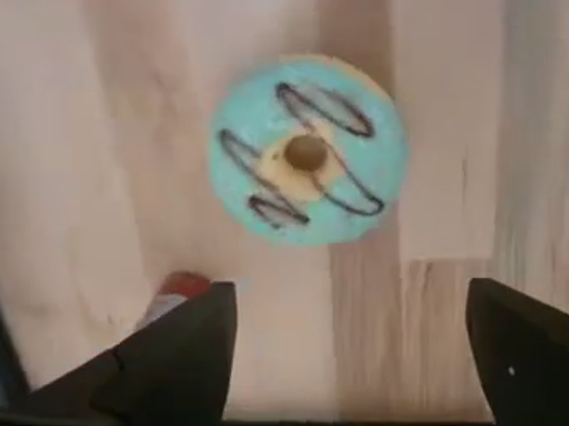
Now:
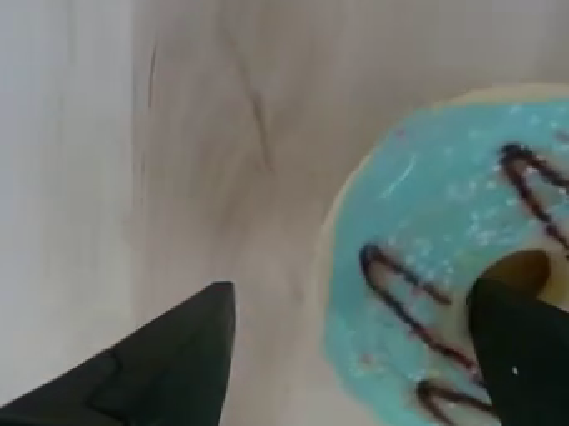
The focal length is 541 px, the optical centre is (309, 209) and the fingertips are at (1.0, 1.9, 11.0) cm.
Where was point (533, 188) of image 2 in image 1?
[291, 103]
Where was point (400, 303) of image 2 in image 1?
[237, 156]
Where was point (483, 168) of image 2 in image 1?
[270, 94]
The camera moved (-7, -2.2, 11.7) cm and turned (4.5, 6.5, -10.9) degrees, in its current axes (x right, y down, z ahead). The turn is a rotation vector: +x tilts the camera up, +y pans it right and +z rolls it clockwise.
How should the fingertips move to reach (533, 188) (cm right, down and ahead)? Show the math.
In image 1: (291, 103)
Lens distortion: small
With the camera's turn undone = (291, 103) rotated by (-4.5, -6.5, 10.9) degrees = (246, 138)
Disparity in x = 246 - 533 = -287 px
Pixels from centre = 246 - 309 = -63 px
Depth = (focal length * move right - pixels from centre * move ahead) / disparity = (541 * (-7) - (-63) * 11.7) / (-287) = (-3787 - (-737.1)) / (-287) = -3049.9 / (-287) = 10.6 cm
Right of the camera = (x - centre x) * depth / focal length = (533 - 309) * 10.6 / 541 = 4.4 cm
Down from the camera = (y - centre y) * depth / focal length = (188 - 209) * 10.6 / 541 = -0.4 cm
Offset = (right, down, depth) - fingertips = (4.4, -0.4, 10.6) - (1.0, 1.9, 11.0) = (3.4, -2.3, -0.4) cm
Between the fingers? no
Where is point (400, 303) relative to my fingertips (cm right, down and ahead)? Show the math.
In image 1: (237, 156)
Lens distortion: small
With the camera's turn undone = (237, 156) rotated by (-4.5, -6.5, 10.9) degrees = (182, 179)
Disparity in x = 182 - 400 = -218 px
Pixels from centre = 182 - 309 = -127 px
Depth = (focal length * move right - pixels from centre * move ahead) / disparity = (541 * (-7) - (-127) * 11.7) / (-218) = (-3787 - (-1485.9)) / (-218) = -2301.1 / (-218) = 10.6 cm
Right of the camera = (x - centre x) * depth / focal length = (400 - 309) * 10.6 / 541 = 1.8 cm
Down from the camera = (y - centre y) * depth / focal length = (303 - 209) * 10.6 / 541 = 1.8 cm
Offset = (right, down, depth) - fingertips = (1.8, 1.8, 10.6) - (1.0, 1.9, 11.0) = (0.8, -0.1, -0.4) cm
Between the fingers? yes
